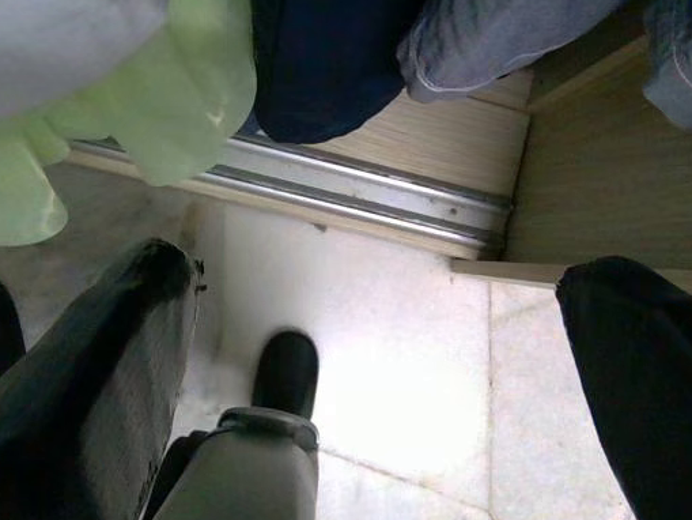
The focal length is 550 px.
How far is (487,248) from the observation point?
565 mm

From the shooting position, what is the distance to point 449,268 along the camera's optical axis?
607mm

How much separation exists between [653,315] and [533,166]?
1.564 ft

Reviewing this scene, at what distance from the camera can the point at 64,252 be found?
24.15 inches

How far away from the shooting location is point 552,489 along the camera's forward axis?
664 millimetres

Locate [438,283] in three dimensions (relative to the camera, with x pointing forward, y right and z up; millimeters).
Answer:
(649, 108, -28)

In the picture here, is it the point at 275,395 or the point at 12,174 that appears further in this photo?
the point at 275,395

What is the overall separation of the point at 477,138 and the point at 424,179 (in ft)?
0.220

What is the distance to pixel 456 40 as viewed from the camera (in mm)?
230

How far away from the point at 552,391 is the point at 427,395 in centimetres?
14.9

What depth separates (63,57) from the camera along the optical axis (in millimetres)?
218

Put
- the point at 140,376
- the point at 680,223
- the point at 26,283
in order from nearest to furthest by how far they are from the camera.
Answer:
the point at 140,376, the point at 680,223, the point at 26,283

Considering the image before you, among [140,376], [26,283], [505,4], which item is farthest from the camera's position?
[26,283]

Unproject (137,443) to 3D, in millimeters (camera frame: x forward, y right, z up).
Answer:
(74, -28, -25)

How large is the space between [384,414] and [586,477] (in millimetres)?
253

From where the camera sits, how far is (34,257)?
60.9cm

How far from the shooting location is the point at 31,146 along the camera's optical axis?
1.017ft

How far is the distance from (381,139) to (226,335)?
289mm

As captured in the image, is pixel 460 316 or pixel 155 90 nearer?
pixel 155 90

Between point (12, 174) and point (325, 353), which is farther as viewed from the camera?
point (325, 353)

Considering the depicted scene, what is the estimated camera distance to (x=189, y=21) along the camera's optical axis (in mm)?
283

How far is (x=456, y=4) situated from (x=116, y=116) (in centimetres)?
20.0

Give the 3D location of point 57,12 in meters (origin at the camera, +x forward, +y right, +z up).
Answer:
(0.194, -0.104, 0.089)
